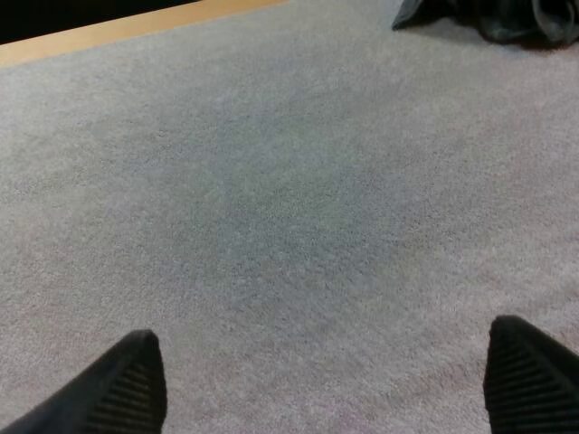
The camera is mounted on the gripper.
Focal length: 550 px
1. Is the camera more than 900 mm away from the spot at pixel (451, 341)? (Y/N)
N.
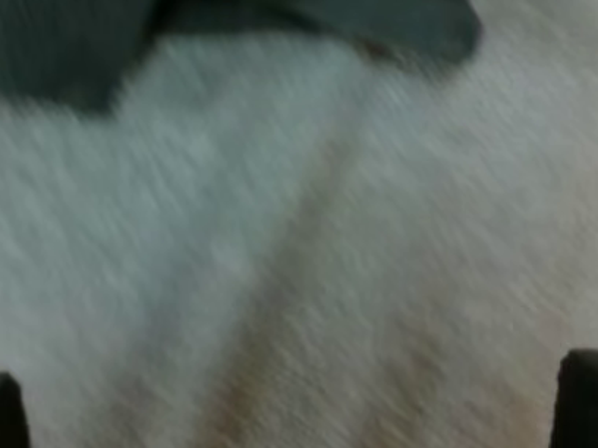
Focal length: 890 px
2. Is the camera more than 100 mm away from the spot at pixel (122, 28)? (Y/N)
Y.
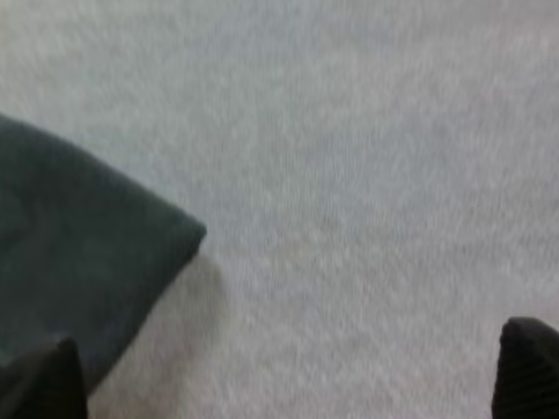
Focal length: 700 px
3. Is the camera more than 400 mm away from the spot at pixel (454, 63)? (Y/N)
Y.
